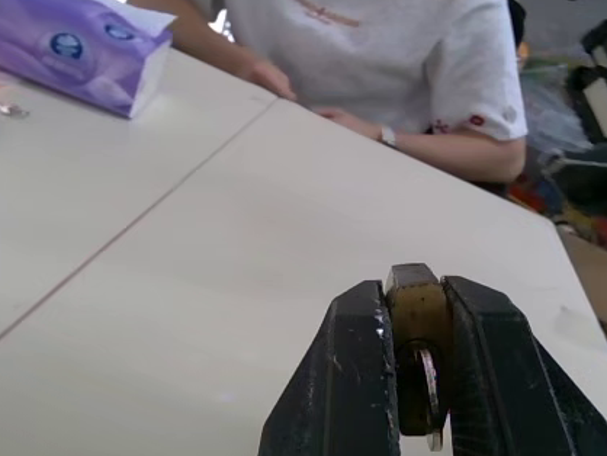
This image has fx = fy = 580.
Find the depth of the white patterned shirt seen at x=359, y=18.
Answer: It's about 84.5 cm away.
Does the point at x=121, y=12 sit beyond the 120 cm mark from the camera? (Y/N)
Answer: N
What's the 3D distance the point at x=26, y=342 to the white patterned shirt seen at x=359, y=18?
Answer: My estimate is 71.4 cm.
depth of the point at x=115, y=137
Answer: About 46.2 cm.
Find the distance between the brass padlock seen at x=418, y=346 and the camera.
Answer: Estimated at 8.6 cm.
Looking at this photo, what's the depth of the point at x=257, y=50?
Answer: Roughly 89.9 cm from the viewpoint.
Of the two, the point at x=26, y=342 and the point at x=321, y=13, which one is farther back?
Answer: The farther one is the point at x=321, y=13.
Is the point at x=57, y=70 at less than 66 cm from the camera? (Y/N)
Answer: Y
